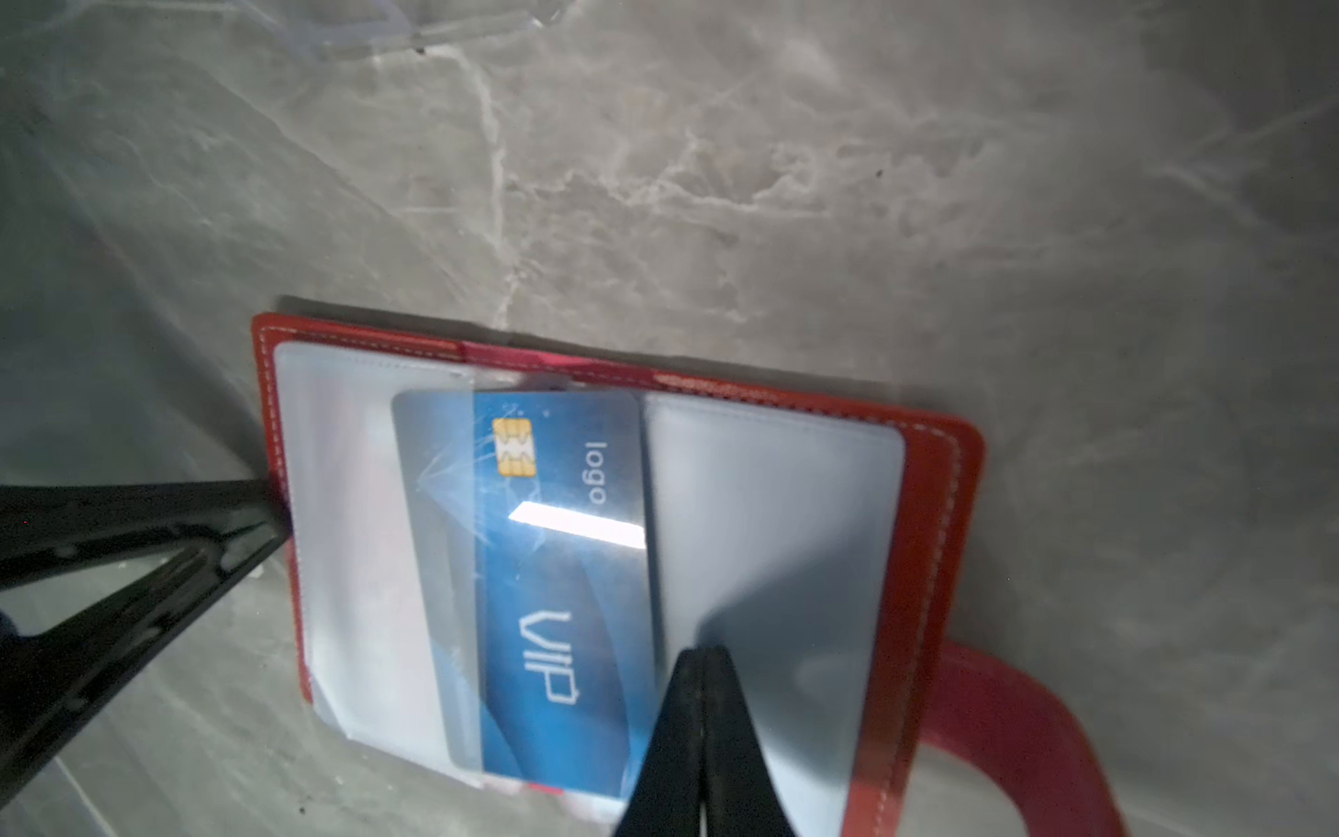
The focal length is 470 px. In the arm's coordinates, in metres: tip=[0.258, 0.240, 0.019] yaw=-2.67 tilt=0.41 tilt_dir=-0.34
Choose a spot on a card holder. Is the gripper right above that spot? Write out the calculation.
Card holder: at (935, 566)
Going straight down, the gripper lands at: (703, 645)
Gap right in the image ~ 0.043 m
Gap up in the image ~ 0.025 m
Image right, in the arm's axes = (cos(yaw), sin(yaw)) = (cos(-2.67), sin(-2.67)) = (-0.891, -0.454)
Image up, in the arm's axes = (-sin(yaw), cos(yaw)) = (0.454, -0.891)
Move = gap right * image right + gap up * image up = 0.043 * (-0.891, -0.454) + 0.025 * (0.454, -0.891) = (-0.027, -0.042) m
Goal = tip + move = (0.258, 0.240) + (-0.027, -0.042) = (0.231, 0.198) m
Length of the move = sqrt((-0.027)**2 + (-0.042)**2) = 0.050 m
Lined up (within 0.02 m)? 0.050 >= 0.02, so no
